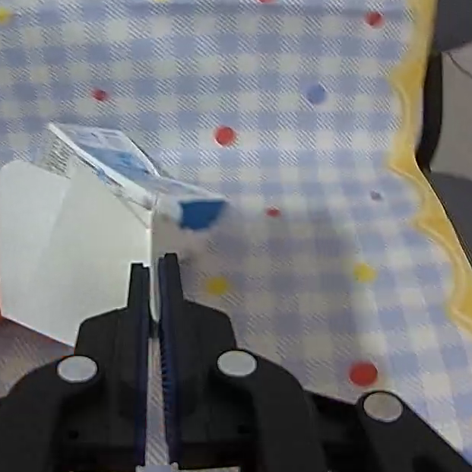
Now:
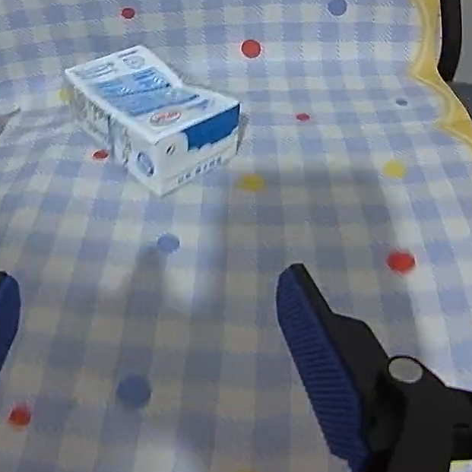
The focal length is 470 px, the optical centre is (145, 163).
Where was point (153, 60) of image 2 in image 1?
[125, 142]
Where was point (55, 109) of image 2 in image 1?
hidden
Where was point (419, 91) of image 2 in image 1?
[395, 184]
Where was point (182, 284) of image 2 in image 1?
hidden
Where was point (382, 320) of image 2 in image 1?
hidden
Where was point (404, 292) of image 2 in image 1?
hidden
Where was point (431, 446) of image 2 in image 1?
on the gripper
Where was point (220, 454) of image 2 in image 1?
out of view
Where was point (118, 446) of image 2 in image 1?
out of view
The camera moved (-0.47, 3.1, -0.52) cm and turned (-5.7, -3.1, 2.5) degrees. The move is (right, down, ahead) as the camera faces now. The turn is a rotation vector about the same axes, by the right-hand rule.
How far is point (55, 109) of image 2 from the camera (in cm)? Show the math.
Same point in image 1: hidden, so can't triangulate
Depth by eye ~ 36.9 cm
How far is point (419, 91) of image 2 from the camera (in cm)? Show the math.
Same point in image 1: (395, 184)
Lens distortion: too large to triangulate
Depth by eye ~ 30.8 cm
